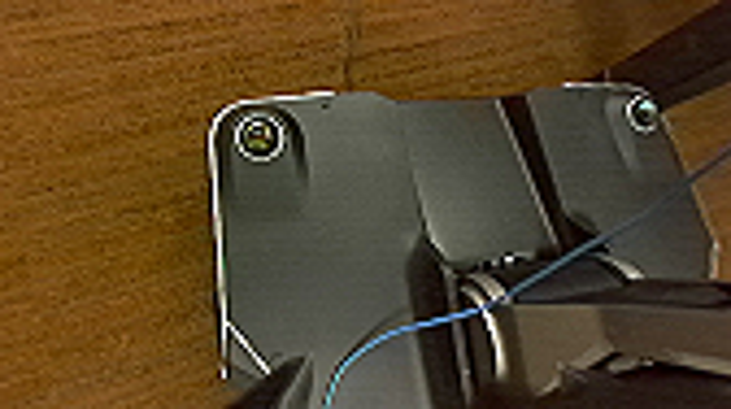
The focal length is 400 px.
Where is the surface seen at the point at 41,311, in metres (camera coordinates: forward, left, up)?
(0.616, 0.506, -0.166)

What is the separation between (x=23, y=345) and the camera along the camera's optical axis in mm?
605

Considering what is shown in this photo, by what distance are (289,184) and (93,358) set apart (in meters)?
0.469

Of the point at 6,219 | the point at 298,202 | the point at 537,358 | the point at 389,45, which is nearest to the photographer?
the point at 537,358

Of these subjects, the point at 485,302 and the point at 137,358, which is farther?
the point at 137,358

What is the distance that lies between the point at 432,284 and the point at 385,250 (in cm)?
6.5

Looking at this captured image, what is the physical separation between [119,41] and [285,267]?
0.591 metres

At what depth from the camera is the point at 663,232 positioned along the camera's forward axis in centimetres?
55.6

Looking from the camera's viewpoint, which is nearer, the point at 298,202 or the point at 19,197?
the point at 298,202

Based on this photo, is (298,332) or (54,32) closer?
(298,332)

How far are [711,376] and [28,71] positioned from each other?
3.133 feet

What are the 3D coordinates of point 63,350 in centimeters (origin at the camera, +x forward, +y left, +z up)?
(61.5, 47.1, -22.7)

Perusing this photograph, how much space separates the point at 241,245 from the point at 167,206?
0.340m

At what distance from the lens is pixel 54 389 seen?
0.606 meters

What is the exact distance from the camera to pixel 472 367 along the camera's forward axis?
37.9 centimetres

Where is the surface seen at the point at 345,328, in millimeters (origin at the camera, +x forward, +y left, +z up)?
(409, 20, -128)

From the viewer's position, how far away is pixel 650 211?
496 millimetres

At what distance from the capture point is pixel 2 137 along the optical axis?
0.635 meters

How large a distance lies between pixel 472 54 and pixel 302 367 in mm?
875

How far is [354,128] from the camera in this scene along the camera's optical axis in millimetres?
475

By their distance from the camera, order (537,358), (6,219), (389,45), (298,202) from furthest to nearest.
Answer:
(389,45) > (6,219) > (298,202) > (537,358)

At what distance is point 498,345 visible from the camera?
1.172 feet

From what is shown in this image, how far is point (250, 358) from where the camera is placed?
15.32 inches
